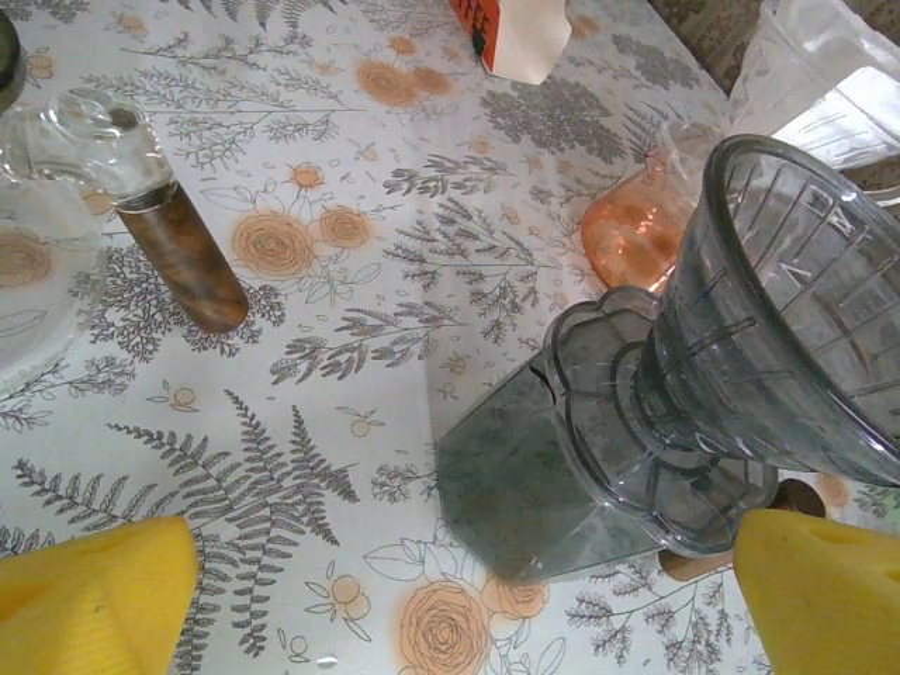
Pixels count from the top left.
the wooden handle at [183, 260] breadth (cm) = 2.0
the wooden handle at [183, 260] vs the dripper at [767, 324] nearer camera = dripper
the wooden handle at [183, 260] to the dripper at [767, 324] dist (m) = 0.166
